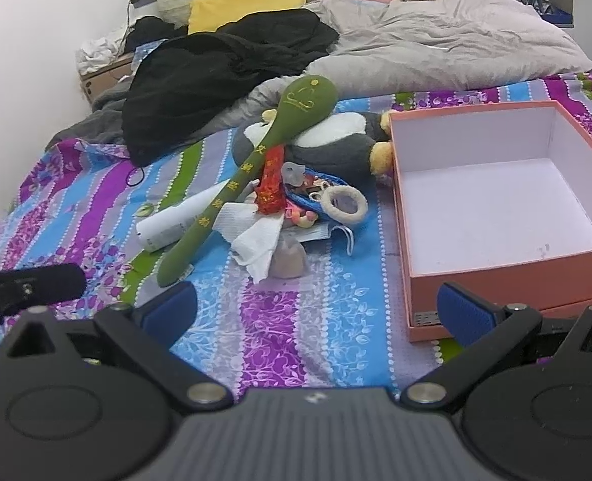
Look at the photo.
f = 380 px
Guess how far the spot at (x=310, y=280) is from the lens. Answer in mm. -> I'd say 518 millimetres.
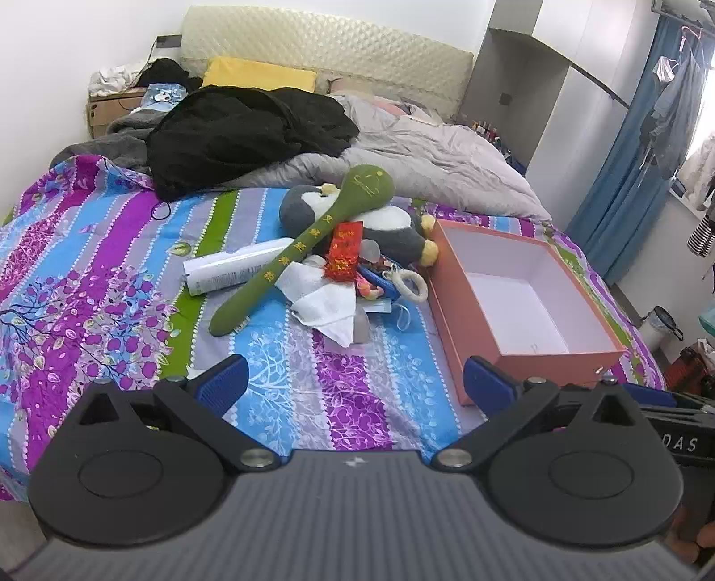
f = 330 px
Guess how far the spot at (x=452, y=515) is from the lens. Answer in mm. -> I'd say 44 millimetres.
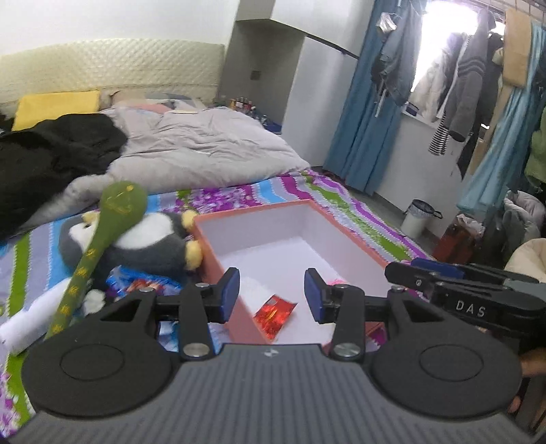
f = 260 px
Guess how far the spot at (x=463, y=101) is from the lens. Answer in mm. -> I'd say 772 millimetres.
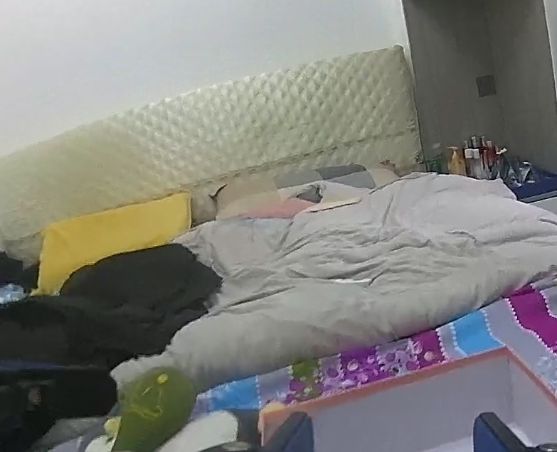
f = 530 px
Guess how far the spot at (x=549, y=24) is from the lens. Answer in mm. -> I'd say 1690 millimetres.
